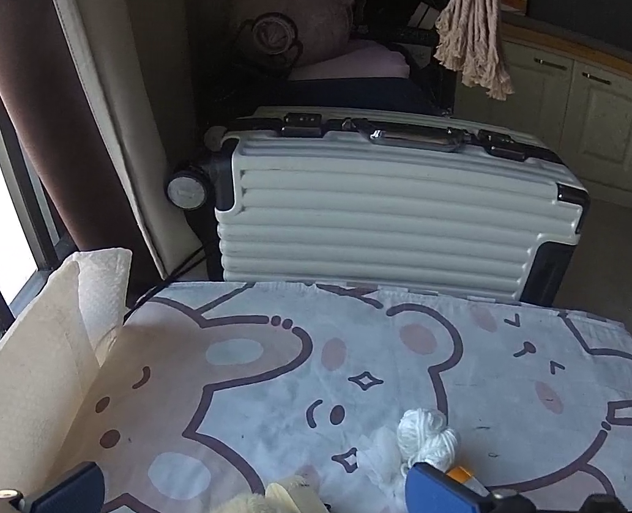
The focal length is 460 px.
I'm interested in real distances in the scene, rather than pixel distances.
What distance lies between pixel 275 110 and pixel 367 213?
23.4 cm

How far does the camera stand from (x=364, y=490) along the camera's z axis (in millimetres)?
370

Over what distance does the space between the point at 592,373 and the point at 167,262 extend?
1.943 feet

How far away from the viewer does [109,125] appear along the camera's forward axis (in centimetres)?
44.6

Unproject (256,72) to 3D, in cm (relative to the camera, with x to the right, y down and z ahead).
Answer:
(-8.9, -31.2, 71.7)

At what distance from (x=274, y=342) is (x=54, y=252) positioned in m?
0.340

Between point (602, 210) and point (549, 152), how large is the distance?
934 mm

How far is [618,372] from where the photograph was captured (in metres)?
0.501

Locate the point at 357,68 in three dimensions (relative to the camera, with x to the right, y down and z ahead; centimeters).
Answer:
(7.4, -30.9, 70.1)

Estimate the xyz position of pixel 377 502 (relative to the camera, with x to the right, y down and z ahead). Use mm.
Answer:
(60, 213, 361)

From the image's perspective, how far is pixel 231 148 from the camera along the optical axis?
54.1cm

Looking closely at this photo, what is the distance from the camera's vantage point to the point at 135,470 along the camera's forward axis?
1.246 feet

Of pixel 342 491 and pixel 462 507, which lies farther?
pixel 342 491

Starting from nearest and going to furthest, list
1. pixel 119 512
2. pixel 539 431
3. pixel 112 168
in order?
pixel 119 512 → pixel 539 431 → pixel 112 168

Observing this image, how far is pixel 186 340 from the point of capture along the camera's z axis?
52.8cm

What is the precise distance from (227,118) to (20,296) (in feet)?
1.453

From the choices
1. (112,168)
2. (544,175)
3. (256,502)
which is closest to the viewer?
(256,502)

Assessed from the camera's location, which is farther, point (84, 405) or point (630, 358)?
point (630, 358)

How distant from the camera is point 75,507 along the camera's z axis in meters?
0.094

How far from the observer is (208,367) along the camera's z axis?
495 millimetres

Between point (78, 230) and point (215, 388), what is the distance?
26.8 centimetres

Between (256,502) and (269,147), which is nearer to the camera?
(256,502)

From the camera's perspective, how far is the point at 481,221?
0.547m
